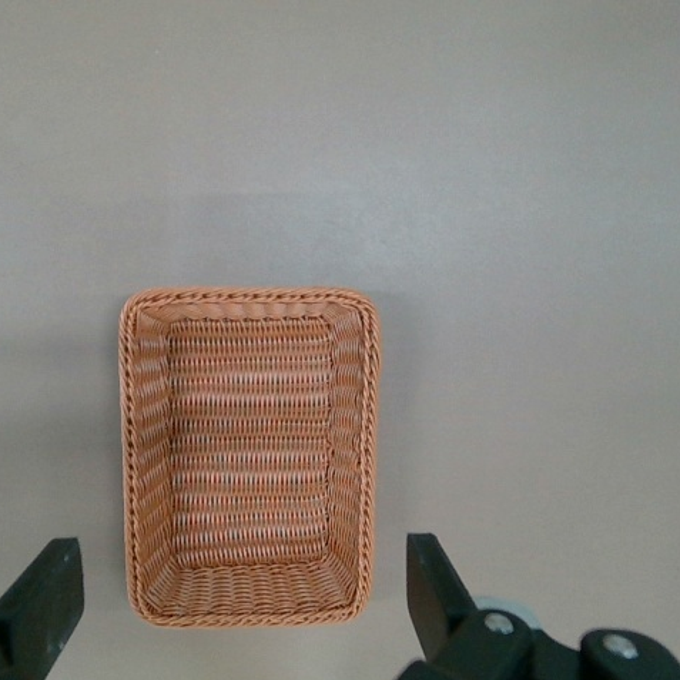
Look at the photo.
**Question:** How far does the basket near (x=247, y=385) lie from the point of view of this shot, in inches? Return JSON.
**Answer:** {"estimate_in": 22.7}

